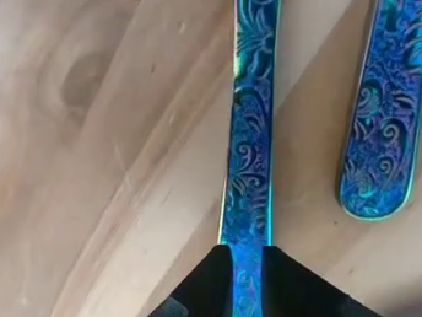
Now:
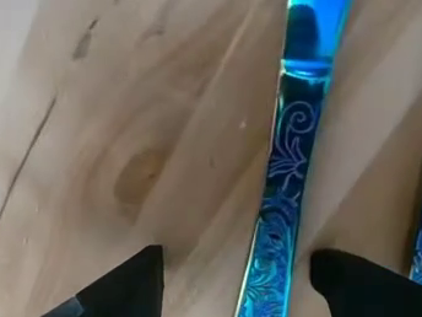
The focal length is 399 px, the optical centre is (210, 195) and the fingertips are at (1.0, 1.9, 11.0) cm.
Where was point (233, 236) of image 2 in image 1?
[177, 139]
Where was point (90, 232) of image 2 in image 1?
[40, 134]
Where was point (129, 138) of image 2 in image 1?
[74, 39]
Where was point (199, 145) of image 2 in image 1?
[140, 48]
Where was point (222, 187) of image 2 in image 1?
[164, 92]
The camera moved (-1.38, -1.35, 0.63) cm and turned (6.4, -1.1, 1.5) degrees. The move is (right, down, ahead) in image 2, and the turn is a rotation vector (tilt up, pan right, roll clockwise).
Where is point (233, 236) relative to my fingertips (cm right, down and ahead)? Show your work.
Same point in image 1: (177, 139)
Lens distortion: small
Corrected for the turn = (177, 139) rotated by (-6.4, 1.1, -1.5) degrees = (184, 185)
Shift in y = 185 - 236 = -51 px
Pixels from centre = 185 - 195 = -10 px
Depth = (focal length * move down - pixels from centre * move ahead) / shift = (399 * (-1.35) - (-10) * 0.63) / (-51) = (-538.65 - (-6.3)) / (-51) = -532.35 / (-51) = 10.4 cm
Right of the camera = (x - centre x) * depth / focal length = (233 - 210) * 10.4 / 399 = 0.6 cm
Down from the camera = (y - centre y) * depth / focal length = (236 - 195) * 10.4 / 399 = 1.1 cm
Offset = (right, down, depth) - fingertips = (0.6, 1.1, 10.4) - (1.0, 1.9, 11.0) = (-0.4, -0.8, -0.6) cm
Between the fingers? yes
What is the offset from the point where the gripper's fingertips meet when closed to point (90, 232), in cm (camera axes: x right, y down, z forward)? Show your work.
Same point in image 1: (40, 134)
Lens distortion: small
Corrected for the turn = (40, 134) rotated by (-6.4, 1.1, -1.5) degrees = (50, 184)
Shift in y = 184 - 232 = -48 px
Pixels from centre = 184 - 195 = -11 px
Depth = (focal length * move down - pixels from centre * move ahead) / shift = (399 * (-1.35) - (-11) * 0.63) / (-48) = (-538.65 - (-6.93)) / (-48) = -531.72 / (-48) = 11.1 cm
Right of the camera = (x - centre x) * depth / focal length = (90 - 210) * 11.1 / 399 = -3.3 cm
Down from the camera = (y - centre y) * depth / focal length = (232 - 195) * 11.1 / 399 = 1.0 cm
Offset = (right, down, depth) - fingertips = (-3.3, 1.0, 11.1) - (1.0, 1.9, 11.0) = (-4.3, -0.9, 0.1) cm
Between the fingers? maybe
